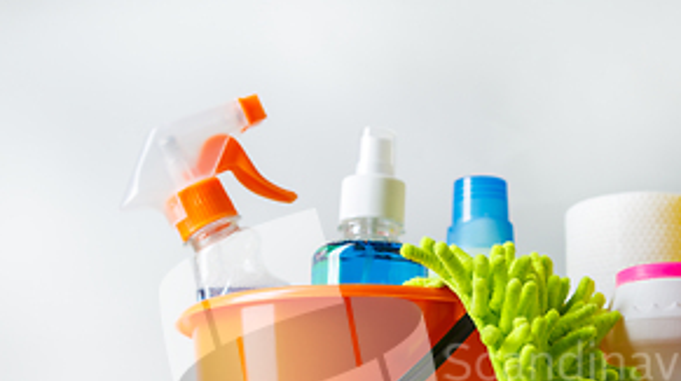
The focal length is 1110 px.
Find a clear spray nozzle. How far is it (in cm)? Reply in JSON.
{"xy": [200, 167], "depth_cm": 57.9}
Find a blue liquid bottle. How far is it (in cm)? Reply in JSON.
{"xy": [368, 220], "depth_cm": 55.7}
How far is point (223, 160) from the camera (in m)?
0.58
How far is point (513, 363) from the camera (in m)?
0.46
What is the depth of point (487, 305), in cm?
47.4
